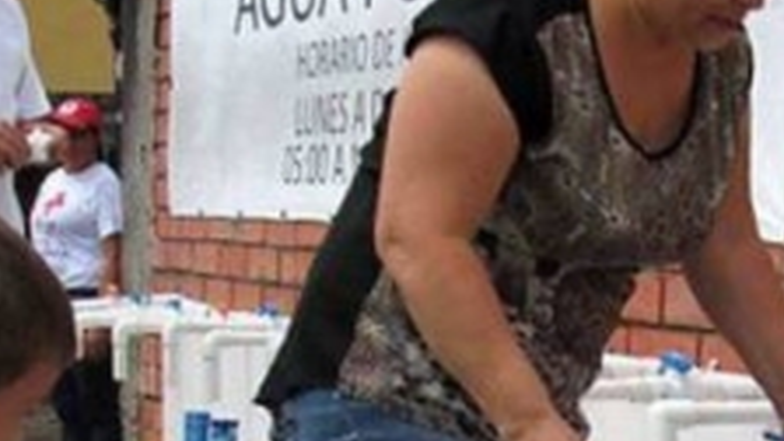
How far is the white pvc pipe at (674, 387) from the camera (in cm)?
447.3
